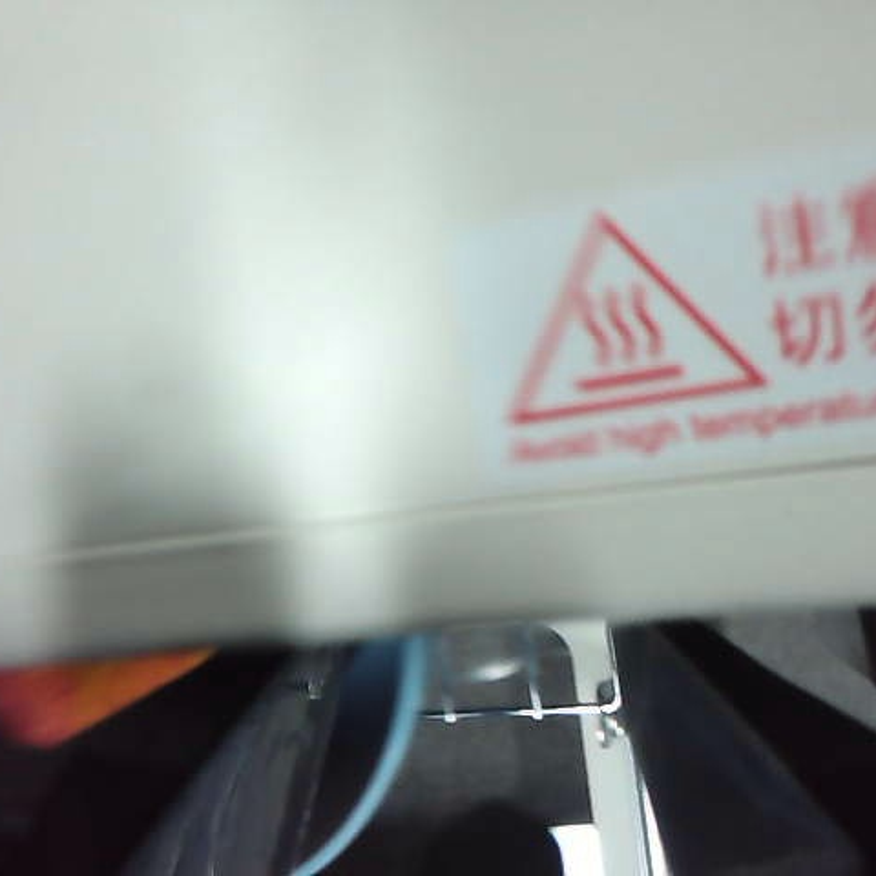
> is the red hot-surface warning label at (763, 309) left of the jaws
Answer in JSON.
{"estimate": false}
